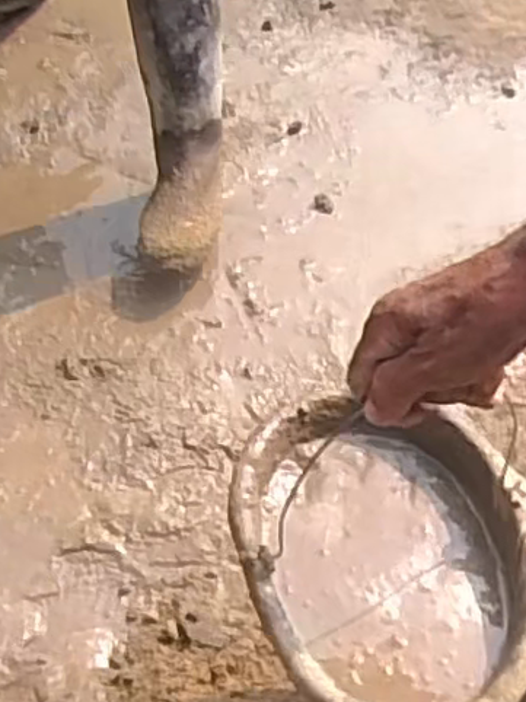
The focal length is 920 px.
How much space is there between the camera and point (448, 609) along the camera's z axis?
0.649m

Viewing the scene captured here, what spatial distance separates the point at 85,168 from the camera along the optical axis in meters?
1.347

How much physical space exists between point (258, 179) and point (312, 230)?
120 mm

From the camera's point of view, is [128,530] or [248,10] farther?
[248,10]

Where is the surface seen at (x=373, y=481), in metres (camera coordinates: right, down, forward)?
(0.083, 0.100, 0.721)

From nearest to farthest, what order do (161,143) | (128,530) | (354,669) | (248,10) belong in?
(354,669)
(128,530)
(161,143)
(248,10)

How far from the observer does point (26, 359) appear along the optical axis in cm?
112.3

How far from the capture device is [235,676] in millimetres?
897

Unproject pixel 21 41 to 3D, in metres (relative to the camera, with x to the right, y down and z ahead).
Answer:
(-0.408, -0.522, 1.498)

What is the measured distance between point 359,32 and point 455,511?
1.126 m

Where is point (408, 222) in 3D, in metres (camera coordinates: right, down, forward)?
(0.209, -0.189, 1.367)

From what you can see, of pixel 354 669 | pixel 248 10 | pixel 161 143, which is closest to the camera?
pixel 354 669

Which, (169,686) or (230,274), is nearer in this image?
(169,686)

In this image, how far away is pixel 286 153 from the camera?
141.0 cm

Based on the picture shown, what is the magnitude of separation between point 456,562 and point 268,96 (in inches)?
38.91

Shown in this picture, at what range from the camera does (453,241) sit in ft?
4.469

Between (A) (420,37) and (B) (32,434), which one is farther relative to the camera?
(A) (420,37)

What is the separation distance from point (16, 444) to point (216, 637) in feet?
1.064

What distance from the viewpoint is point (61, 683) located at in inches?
35.95

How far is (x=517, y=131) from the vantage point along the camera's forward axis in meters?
1.504

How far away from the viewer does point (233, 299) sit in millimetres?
1235

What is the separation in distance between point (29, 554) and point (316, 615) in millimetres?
458

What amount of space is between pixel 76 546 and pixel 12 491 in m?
0.101
